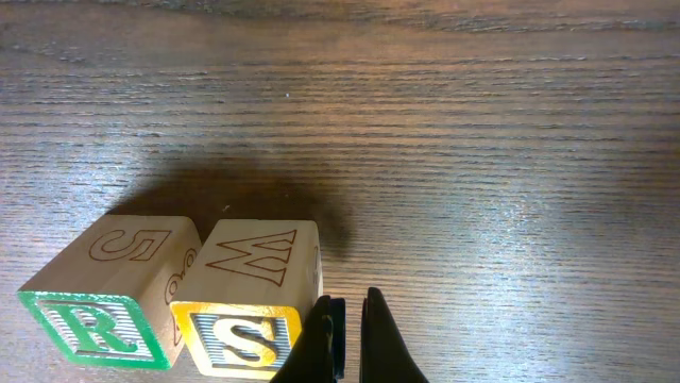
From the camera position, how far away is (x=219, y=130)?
0.088 meters

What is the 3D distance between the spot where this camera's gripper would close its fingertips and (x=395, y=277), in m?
0.025

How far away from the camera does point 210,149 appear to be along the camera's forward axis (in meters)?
0.091

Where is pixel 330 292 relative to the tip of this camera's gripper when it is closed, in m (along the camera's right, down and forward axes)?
(-0.002, 0.000, 0.021)

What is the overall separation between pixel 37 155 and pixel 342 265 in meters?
0.093

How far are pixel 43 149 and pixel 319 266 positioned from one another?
0.084 metres

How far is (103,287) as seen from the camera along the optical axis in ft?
0.262

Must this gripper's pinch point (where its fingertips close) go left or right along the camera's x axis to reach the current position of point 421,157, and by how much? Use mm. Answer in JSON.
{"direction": "right", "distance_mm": 21}

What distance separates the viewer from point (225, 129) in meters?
0.087

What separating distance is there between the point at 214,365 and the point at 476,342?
0.089 meters

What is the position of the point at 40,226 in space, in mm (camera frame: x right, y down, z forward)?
(-97, 11, 111)

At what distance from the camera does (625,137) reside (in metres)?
0.080

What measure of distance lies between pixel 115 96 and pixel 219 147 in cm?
2.8

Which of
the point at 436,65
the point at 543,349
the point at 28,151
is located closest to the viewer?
the point at 436,65

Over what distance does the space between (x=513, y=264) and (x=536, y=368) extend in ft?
0.185

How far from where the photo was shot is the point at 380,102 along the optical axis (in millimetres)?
81

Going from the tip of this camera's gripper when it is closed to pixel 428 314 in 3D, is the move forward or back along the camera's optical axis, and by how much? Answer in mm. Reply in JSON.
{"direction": "forward", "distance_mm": 23}

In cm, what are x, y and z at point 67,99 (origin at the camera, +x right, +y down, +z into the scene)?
(-6.9, -2.4, 8.7)

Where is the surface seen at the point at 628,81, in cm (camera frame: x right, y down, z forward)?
(6.2, -2.4, 7.4)

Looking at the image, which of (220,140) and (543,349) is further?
(543,349)

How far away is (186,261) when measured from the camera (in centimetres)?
9.9

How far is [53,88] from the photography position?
85 mm

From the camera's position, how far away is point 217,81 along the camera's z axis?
0.081 meters

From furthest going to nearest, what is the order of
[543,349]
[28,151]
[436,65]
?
1. [543,349]
2. [28,151]
3. [436,65]

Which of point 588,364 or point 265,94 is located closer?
point 265,94

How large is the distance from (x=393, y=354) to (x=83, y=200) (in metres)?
0.101

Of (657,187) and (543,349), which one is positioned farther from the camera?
(543,349)
